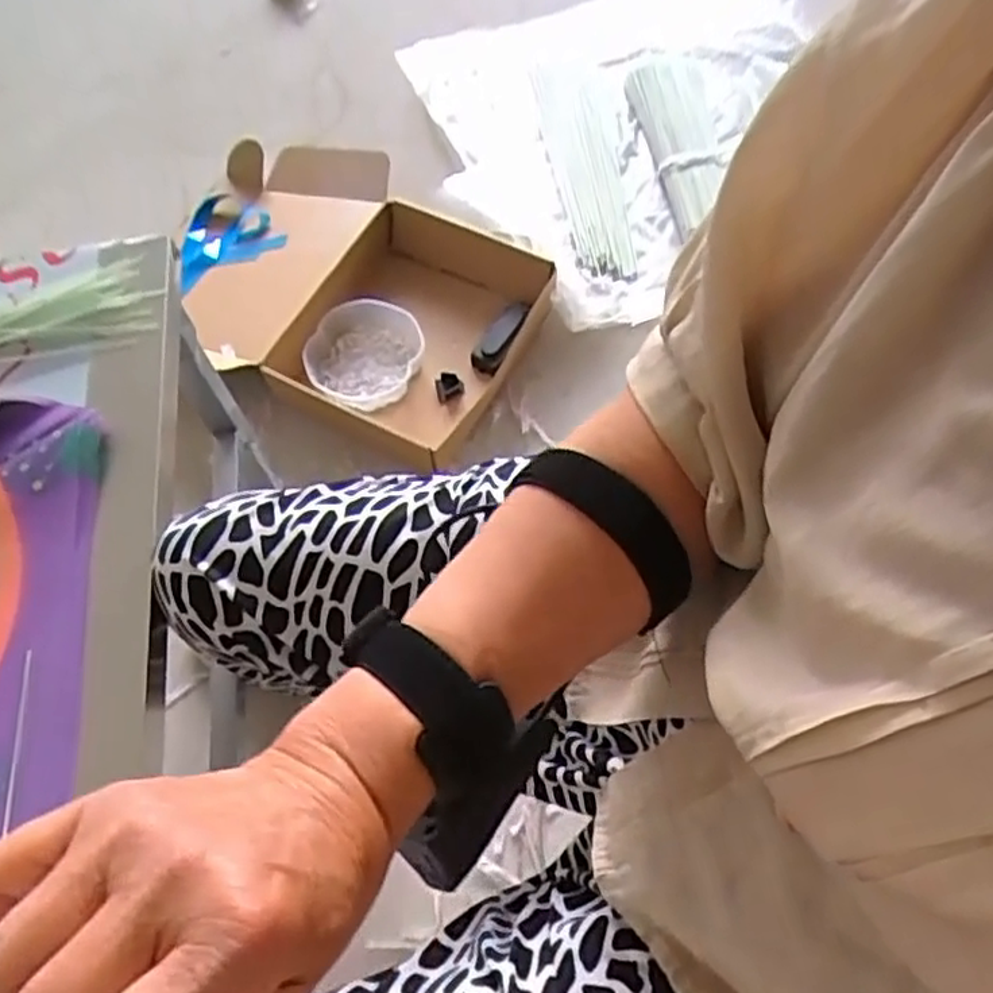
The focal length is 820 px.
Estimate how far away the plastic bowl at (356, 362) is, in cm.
113.5
